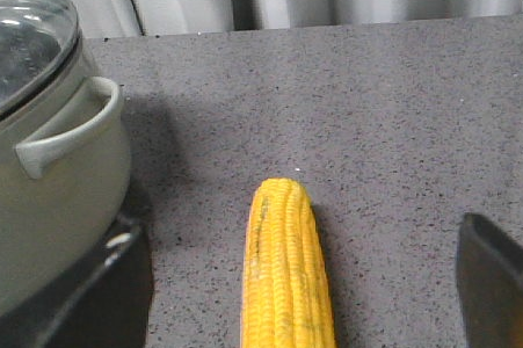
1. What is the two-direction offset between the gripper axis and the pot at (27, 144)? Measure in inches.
left: 5.8; down: 2.4
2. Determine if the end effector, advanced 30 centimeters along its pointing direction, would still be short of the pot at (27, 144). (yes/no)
no
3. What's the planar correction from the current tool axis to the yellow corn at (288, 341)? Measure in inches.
left: 0.2; down: 5.3
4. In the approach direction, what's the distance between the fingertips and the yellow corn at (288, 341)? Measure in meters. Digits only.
0.119
